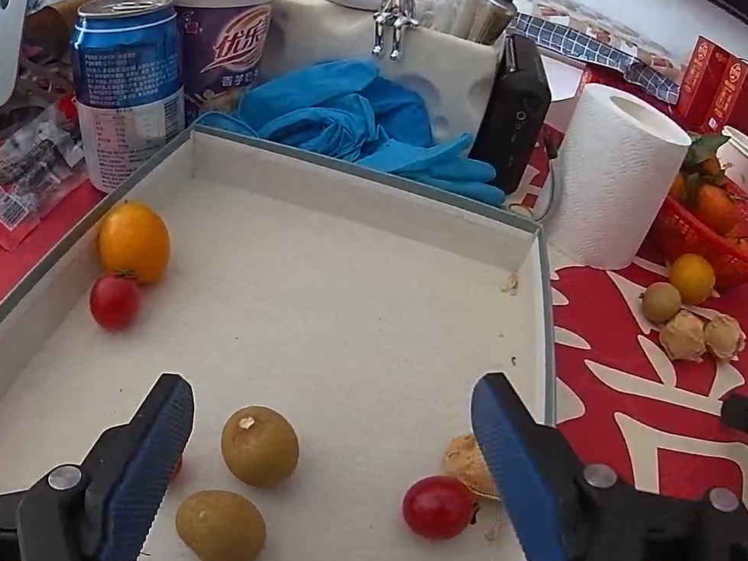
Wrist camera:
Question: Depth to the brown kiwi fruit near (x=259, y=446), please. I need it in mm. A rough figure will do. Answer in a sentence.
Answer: The depth is 140 mm.

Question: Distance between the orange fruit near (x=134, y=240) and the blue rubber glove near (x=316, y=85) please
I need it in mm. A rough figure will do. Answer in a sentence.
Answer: My estimate is 151 mm.

